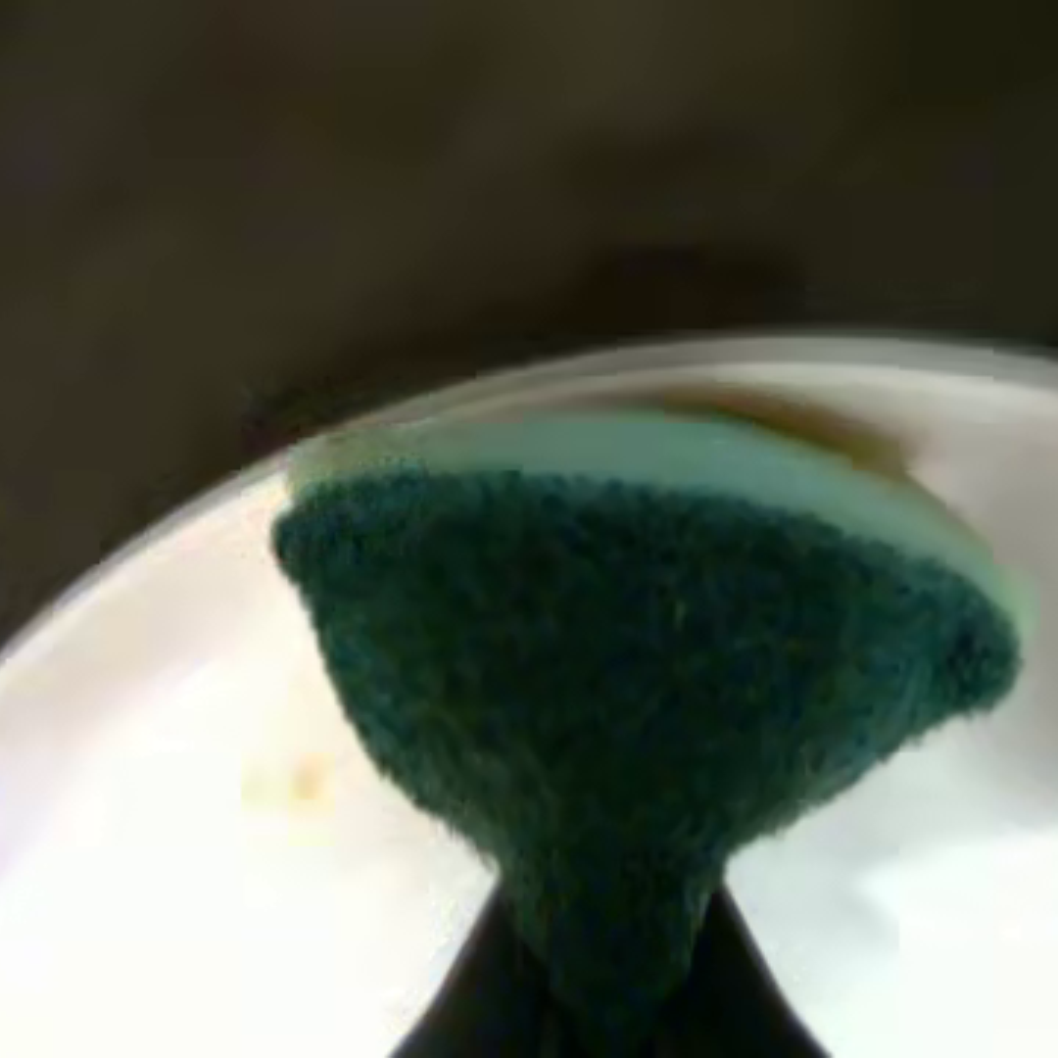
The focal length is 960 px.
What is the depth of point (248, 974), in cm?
10.0
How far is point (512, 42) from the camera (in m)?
0.090
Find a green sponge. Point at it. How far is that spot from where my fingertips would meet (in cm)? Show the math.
Where the fingertips would meet: at (610, 869), depth ≈ 9.5 cm
Green sponge: at (653, 615), depth ≈ 6.6 cm
Forward = object depth - fingertip depth = 6.6 - 9.5 = -2.9 cm
Right of the fingertips ≈ 0.3 cm
Down from the fingertips ≈ -2.8 cm
Total distance = sqrt(forward^2 + right^2 + down^2) = sqrt((-2.9)^2 + 0.3^2 + (-2.8)^2) = 4.0 cm
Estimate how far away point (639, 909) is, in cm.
7.0
